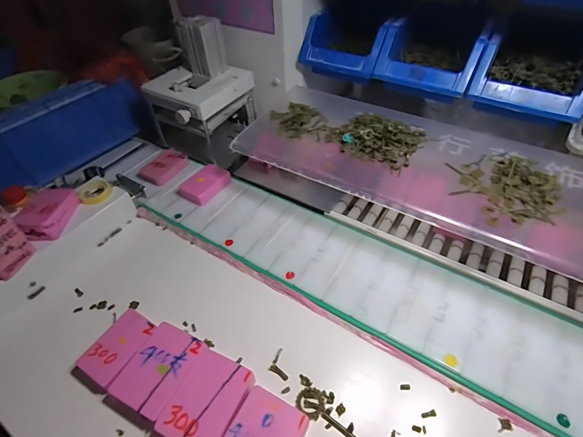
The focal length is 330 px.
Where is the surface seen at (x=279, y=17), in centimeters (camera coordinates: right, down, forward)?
(-1.8, -29.6, 49.3)

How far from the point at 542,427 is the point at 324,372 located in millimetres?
196

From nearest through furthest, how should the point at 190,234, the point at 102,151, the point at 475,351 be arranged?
the point at 475,351 → the point at 190,234 → the point at 102,151

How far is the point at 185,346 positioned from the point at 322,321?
5.74 inches

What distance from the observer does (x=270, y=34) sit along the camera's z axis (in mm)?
518

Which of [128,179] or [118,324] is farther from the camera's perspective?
[128,179]

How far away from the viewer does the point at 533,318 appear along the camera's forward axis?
1.167ft

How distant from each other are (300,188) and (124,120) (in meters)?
0.346

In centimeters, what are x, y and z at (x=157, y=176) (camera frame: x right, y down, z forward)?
(-20.9, -6.5, 51.9)

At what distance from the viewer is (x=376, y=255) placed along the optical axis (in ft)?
1.375

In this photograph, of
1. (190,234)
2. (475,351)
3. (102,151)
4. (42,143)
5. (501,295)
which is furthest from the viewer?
(102,151)

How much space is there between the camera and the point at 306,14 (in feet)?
1.623

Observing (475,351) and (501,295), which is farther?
(501,295)

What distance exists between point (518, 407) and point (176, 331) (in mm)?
333

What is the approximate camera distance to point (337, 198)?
501 mm

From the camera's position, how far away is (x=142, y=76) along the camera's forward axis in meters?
0.571

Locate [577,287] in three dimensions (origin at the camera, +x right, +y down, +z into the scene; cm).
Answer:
(33.2, 8.0, 38.8)

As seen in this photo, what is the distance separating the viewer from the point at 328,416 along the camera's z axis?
0.306 meters

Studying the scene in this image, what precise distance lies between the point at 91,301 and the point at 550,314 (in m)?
0.518

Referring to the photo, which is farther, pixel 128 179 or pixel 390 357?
pixel 128 179

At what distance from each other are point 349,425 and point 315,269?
0.165 metres

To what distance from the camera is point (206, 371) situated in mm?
317

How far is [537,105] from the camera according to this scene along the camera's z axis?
0.399 m
